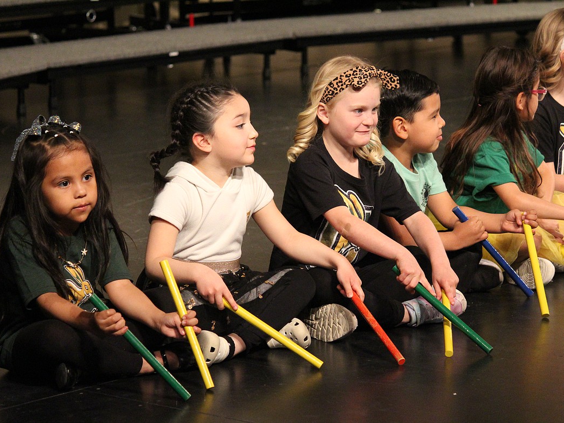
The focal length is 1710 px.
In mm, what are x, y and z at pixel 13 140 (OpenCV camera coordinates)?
(-1387, -365, 8812)

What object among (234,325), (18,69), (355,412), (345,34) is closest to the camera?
(355,412)

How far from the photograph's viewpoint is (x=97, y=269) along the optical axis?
3.87 m

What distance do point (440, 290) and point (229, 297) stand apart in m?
0.74

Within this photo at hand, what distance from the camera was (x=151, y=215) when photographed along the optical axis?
400cm

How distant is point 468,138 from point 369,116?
2.57 ft

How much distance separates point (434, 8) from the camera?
13194 millimetres

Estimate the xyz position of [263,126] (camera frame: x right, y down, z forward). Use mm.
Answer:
(-100, -472, 9442)

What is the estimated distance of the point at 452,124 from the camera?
30.2ft

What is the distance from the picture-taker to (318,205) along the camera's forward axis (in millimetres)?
4387

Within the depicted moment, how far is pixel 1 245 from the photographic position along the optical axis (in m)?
3.70

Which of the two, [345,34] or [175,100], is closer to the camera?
[175,100]

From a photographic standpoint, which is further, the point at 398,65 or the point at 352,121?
the point at 398,65

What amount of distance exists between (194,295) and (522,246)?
1.48 metres

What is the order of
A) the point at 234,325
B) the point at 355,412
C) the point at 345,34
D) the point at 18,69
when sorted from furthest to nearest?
1. the point at 345,34
2. the point at 18,69
3. the point at 234,325
4. the point at 355,412

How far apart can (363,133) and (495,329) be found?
0.61 metres

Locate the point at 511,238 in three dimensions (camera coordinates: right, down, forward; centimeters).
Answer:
(69, 8, 516)

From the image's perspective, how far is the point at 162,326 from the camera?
3690 millimetres

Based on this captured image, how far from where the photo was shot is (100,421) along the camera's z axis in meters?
3.35

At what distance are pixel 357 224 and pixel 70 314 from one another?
0.99 meters

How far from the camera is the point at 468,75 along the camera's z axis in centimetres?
1243

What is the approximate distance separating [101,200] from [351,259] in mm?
945

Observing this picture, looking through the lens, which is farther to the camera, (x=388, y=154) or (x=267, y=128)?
(x=267, y=128)
